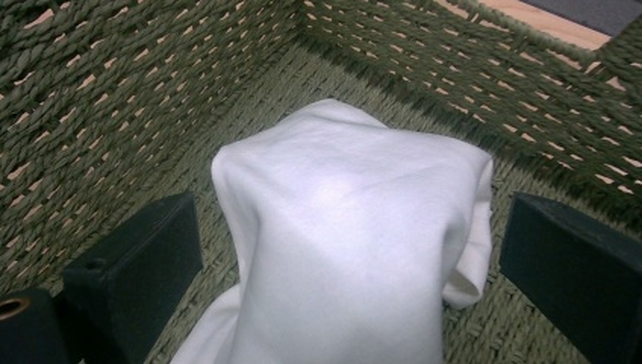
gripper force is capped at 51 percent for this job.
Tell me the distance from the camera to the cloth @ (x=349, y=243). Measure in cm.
10.2
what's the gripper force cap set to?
51 percent
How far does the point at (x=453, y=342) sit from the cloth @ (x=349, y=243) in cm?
9.9
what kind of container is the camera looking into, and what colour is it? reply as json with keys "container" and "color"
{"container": "woven basket", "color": "green"}
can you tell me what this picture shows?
a crumpled white cloth lies in a green woven basket, with dark gripper fingers at the left and right edges.
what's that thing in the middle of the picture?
a white cloth
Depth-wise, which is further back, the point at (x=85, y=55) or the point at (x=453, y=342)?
point at (x=453, y=342)
